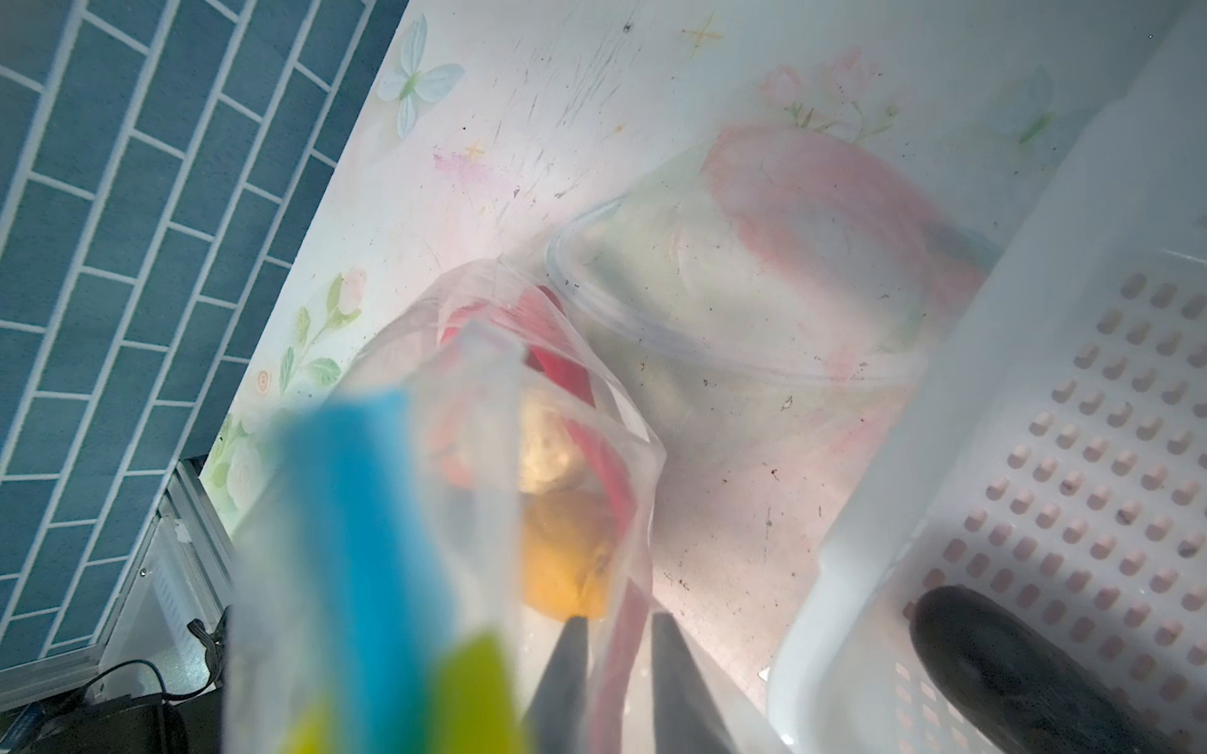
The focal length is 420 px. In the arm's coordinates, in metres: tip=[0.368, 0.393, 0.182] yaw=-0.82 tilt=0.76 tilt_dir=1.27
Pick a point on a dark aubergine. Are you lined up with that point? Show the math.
Dark aubergine: pixel (1006, 666)
Spot straight below the gripper: (734, 537)
Error right in the picture ≈ 0.104 m
Error up in the picture ≈ -0.034 m
Picture right, in the arm's axes = (cos(yaw), sin(yaw)) = (cos(-0.82), sin(-0.82)) = (0.682, -0.731)
Picture up, in the arm's axes = (-sin(yaw), cos(yaw)) = (0.731, 0.682)
Move = error right * picture right + error up * picture up = 0.104 * (0.682, -0.731) + (-0.034) * (0.731, 0.682) = (0.046, -0.099) m
New position = tip + move = (0.368, 0.393) + (0.046, -0.099) = (0.414, 0.294) m
Distance to move = sqrt(0.046^2 + (-0.099)^2) = 0.109 m
Lined up (within 0.02 m)? 0.109 >= 0.02, so no
